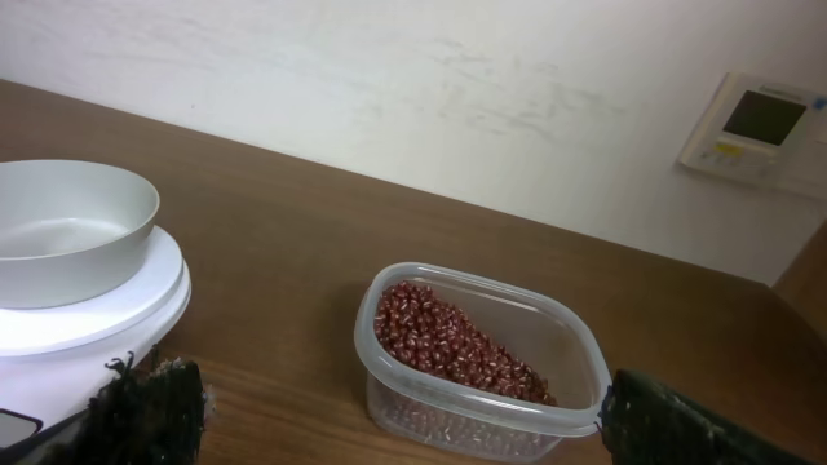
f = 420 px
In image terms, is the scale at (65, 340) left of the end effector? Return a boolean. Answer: True
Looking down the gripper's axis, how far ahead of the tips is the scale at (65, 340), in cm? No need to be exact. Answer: 12cm.
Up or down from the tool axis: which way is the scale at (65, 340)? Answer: Down.
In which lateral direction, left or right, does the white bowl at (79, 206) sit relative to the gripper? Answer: Left.
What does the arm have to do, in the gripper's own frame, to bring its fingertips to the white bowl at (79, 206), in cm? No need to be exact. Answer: 25cm left, then 4cm down, then 21cm forward.
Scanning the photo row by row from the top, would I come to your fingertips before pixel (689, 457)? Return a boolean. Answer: True.
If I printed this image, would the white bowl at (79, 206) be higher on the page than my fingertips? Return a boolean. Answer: True.
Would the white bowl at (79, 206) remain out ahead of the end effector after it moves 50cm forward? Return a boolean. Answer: False
